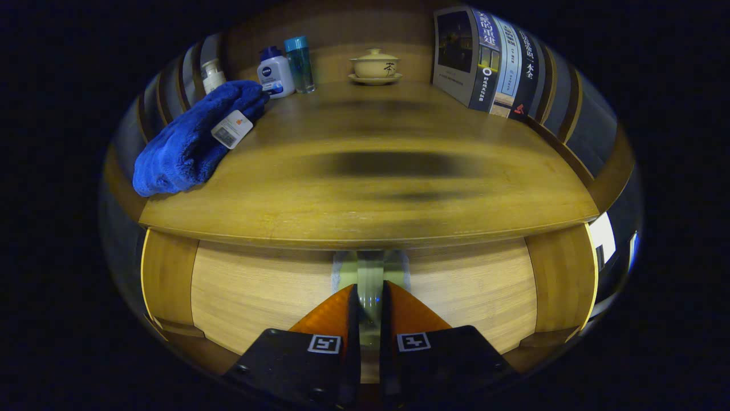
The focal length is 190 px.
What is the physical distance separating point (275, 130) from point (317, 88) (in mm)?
190

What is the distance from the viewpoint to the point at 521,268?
0.17 meters

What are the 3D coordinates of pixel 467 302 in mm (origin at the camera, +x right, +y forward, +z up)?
(107, 161, -112)

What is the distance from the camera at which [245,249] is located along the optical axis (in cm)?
19.0

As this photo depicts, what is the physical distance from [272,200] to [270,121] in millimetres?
152

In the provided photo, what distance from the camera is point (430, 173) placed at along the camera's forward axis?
0.11 meters

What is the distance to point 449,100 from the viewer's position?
0.20m

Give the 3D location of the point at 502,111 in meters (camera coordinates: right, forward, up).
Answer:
(0.179, 0.165, 0.157)

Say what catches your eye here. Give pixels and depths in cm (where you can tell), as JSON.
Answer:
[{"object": "blue towel", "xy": [188, 143]}, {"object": "tabletop", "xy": [365, 217], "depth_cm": 9.1}, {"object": "lidded cup", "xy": [374, 65]}]

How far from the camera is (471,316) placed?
0.499 feet

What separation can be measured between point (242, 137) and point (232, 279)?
189 millimetres

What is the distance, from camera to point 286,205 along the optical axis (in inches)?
3.86

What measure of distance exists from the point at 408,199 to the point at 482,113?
0.650 feet

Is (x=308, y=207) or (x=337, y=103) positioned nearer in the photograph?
(x=308, y=207)

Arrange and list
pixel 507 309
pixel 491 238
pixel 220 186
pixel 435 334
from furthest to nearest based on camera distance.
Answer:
1. pixel 507 309
2. pixel 220 186
3. pixel 491 238
4. pixel 435 334

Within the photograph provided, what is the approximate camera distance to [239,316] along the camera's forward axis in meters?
0.14

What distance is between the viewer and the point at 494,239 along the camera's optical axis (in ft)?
0.28

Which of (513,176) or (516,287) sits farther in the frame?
(516,287)
